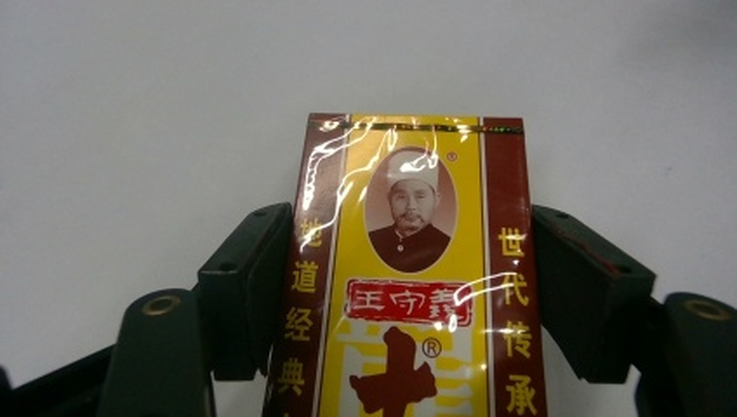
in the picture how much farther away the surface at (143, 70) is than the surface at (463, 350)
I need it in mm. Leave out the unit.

76

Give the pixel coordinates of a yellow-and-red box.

(409, 278)

